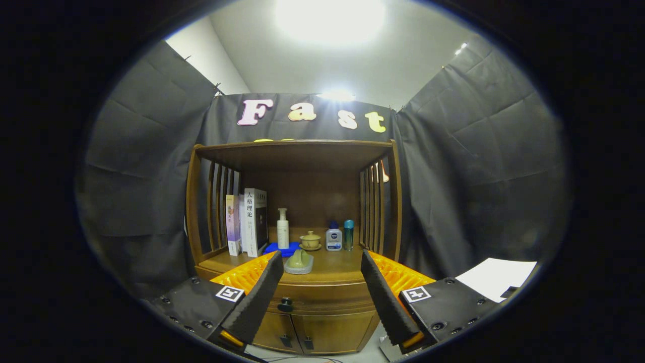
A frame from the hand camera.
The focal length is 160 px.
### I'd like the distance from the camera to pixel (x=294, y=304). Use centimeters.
29.6 cm

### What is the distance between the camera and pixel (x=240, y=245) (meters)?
0.479 m

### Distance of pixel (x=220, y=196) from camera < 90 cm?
Yep

